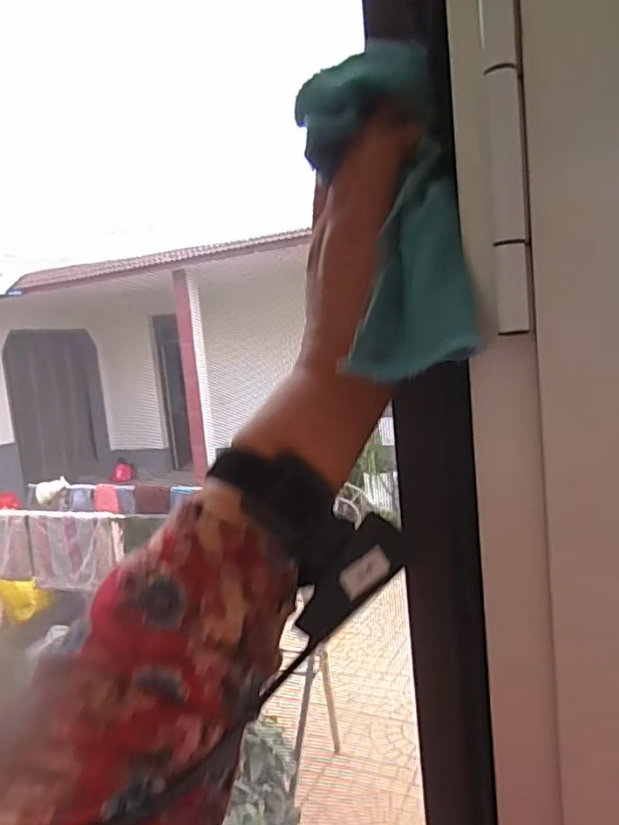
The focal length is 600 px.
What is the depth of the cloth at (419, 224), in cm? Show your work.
Edge pixels: (352, 55), (417, 376)
True span ≈ 15.9 cm
Span in pixels = √((417 - 352)² + (376 - 55)²) = 328 px
Distance = focal length × true span / span in pixels = 600 × 15.9 / 328 = 29.1 cm
